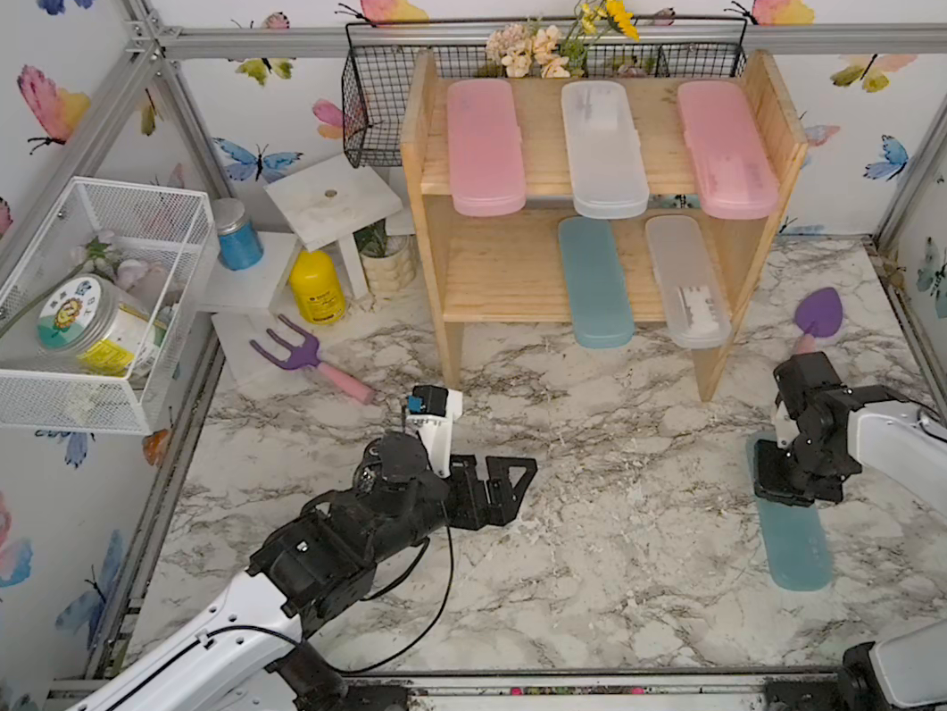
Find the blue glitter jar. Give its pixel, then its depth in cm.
(240, 245), 96.2 cm
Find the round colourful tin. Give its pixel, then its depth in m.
(80, 312), 0.644 m
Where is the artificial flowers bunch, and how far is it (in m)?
(520, 51), 0.839 m
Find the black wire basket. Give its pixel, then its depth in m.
(378, 51), 0.943 m
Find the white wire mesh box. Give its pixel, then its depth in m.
(89, 331), 0.634 m
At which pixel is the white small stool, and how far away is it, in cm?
(330, 201), 97.3 cm
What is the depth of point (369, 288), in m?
1.134
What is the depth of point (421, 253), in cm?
77.0
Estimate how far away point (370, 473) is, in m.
0.565
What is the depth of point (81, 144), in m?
0.797
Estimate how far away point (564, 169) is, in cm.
68.9
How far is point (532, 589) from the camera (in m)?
0.851
